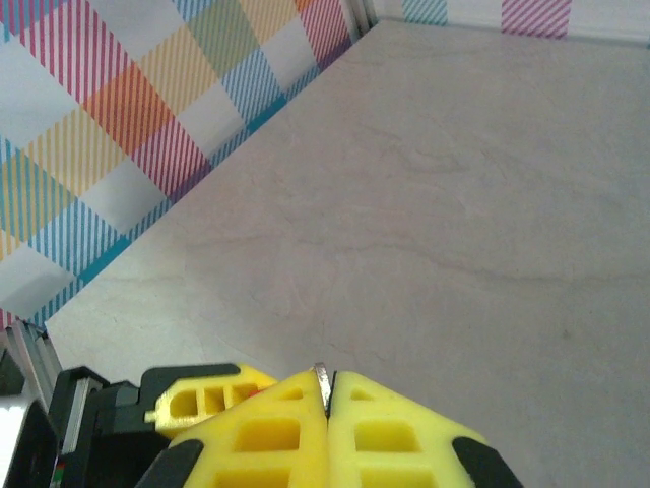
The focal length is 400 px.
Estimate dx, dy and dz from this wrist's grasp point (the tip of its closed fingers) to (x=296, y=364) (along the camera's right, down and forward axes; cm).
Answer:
(-2.4, 7.4, 27.4)

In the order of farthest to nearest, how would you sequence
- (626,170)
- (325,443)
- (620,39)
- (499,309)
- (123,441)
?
(620,39) > (626,170) > (499,309) > (123,441) > (325,443)

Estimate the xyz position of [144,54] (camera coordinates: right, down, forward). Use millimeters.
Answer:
(-227, -247, 512)

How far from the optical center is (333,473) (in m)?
0.056

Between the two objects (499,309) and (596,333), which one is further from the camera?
(499,309)

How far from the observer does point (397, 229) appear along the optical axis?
41.5 centimetres

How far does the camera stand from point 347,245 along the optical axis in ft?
1.393

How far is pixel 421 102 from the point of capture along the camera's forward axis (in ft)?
1.703

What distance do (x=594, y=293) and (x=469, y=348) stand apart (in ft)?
0.350

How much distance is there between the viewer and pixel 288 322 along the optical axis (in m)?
0.395

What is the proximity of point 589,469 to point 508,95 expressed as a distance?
15.49 inches

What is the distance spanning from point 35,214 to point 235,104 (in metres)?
0.319

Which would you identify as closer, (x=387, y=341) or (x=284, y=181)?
(x=387, y=341)

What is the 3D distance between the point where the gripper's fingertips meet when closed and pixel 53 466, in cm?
8.9

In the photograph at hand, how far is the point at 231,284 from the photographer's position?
1.480 feet

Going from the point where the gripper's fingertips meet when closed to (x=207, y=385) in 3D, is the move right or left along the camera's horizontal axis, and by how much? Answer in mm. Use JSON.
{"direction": "left", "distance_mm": 48}

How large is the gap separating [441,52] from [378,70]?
0.092 m

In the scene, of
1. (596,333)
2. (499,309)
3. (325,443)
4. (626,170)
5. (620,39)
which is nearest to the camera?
(325,443)

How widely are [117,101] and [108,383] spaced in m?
0.449

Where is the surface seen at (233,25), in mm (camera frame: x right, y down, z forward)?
(-126, -318, 574)

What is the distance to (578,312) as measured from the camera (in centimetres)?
30.8

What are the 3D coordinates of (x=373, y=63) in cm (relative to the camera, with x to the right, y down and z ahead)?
(8.2, -28.0, 61.3)

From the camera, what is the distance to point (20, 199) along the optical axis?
0.490 meters

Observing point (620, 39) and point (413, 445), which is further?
point (620, 39)

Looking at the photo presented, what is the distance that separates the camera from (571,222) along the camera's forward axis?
1.159 ft

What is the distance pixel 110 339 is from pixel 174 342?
9.6cm

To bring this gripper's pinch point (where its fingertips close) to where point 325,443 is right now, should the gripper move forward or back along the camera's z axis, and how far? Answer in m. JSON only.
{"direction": "back", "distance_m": 0.031}
